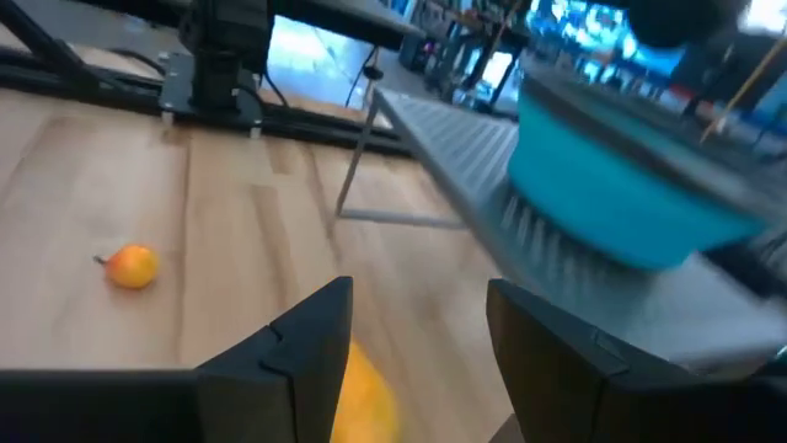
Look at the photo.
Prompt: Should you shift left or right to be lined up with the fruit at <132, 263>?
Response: left

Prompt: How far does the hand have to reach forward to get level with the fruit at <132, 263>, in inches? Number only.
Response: 6.5

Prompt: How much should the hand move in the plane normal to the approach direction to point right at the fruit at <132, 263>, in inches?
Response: left: 7.8 / down: 2.9

